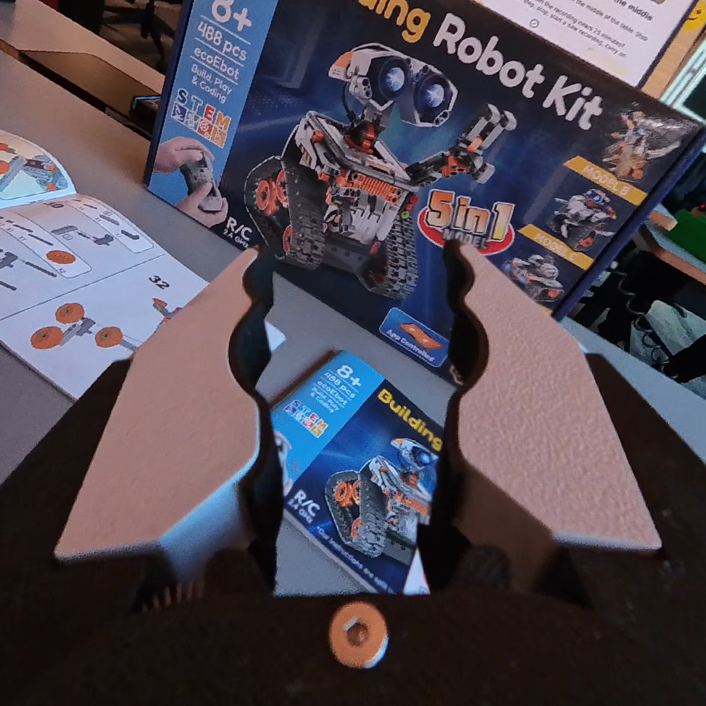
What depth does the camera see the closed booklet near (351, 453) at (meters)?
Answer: 0.281 m
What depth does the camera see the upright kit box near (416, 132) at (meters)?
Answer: 0.292 m
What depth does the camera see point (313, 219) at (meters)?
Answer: 0.348 m
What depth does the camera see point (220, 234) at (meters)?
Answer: 0.385 m
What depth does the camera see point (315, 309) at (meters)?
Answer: 0.372 m
